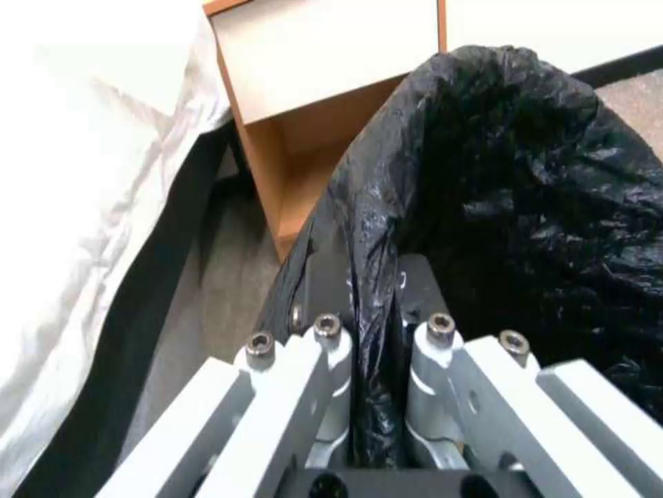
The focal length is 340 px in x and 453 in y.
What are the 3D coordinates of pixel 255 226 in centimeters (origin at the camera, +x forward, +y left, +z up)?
(91.6, 20.3, 4.4)

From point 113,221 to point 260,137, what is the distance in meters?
0.440

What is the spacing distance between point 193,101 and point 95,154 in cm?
18.7

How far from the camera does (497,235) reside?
0.612 feet

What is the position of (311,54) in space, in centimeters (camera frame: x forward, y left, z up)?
(56.7, 3.3, 24.4)

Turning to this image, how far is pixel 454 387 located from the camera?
91 mm

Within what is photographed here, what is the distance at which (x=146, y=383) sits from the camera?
44.1cm

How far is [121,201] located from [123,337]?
0.114 m

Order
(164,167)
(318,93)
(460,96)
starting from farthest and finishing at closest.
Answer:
1. (318,93)
2. (164,167)
3. (460,96)

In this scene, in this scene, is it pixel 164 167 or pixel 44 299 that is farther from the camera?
pixel 164 167

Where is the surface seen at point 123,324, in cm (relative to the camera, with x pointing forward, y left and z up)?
(37.0, 22.7, -6.3)

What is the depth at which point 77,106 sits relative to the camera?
0.292 metres

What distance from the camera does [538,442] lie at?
0.206ft

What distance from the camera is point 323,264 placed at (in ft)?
0.389

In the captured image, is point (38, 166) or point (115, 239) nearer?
point (38, 166)

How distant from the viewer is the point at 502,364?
0.262ft

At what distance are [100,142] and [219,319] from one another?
0.474 meters

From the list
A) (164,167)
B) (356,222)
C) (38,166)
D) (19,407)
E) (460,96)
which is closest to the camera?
(356,222)

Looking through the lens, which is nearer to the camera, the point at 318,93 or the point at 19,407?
the point at 19,407

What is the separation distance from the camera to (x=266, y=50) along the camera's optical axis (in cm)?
56.8

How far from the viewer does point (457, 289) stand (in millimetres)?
206

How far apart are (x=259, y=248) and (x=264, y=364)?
782mm

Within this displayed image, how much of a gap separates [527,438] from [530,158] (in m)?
0.135
